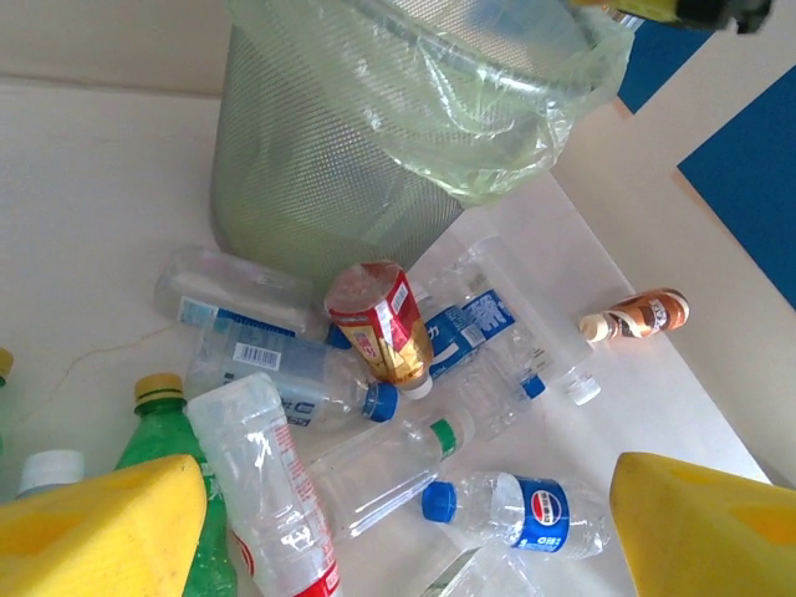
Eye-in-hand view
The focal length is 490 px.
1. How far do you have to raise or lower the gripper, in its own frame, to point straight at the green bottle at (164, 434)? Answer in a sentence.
The TCP, moving up or down in the gripper's frame to center on the green bottle at (164, 434), needs to go 13.4cm down.
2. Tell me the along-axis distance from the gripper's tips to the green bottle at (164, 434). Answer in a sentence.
The remaining forward travel before the fingers are even with the green bottle at (164, 434) is 16.4cm.
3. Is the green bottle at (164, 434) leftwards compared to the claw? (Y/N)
Y
